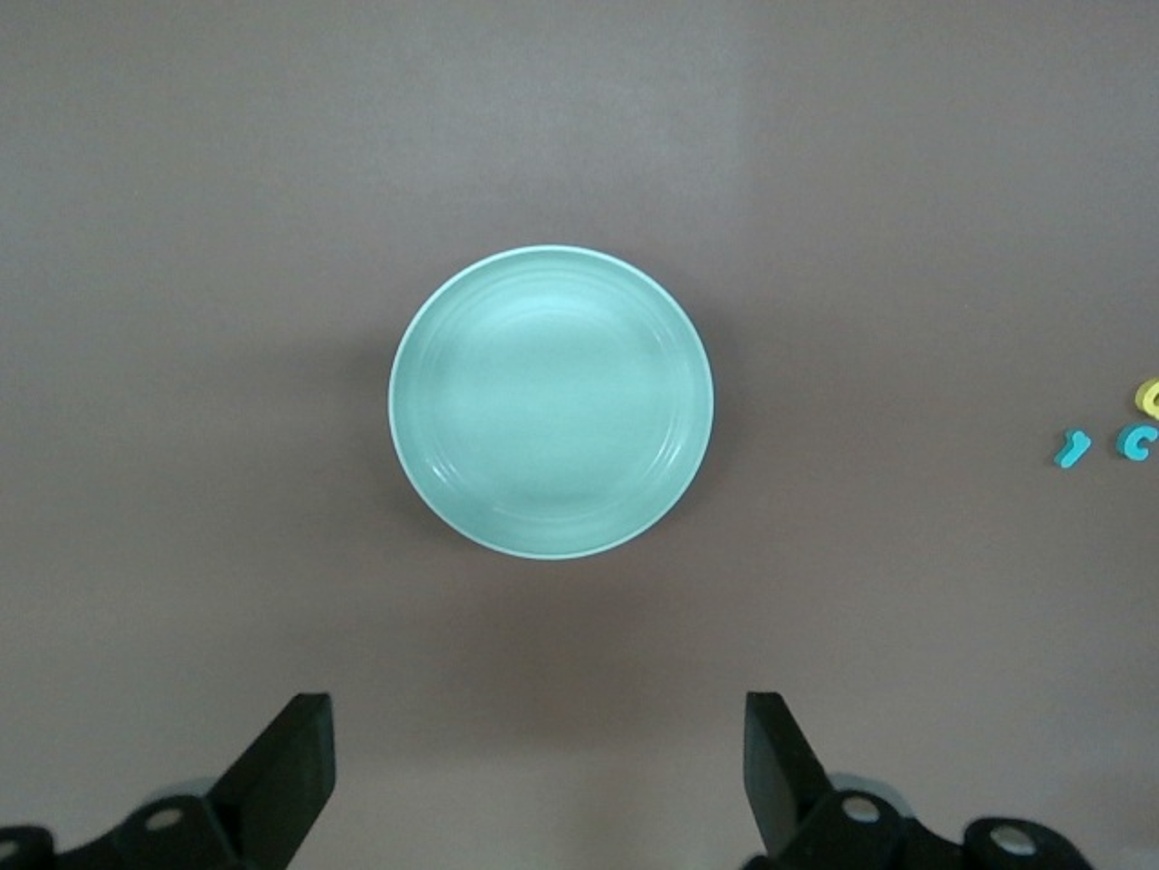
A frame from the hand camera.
Can you estimate how wide the green plate at [549, 399] actually is? Report lengths in millimeters. About 197 millimeters.
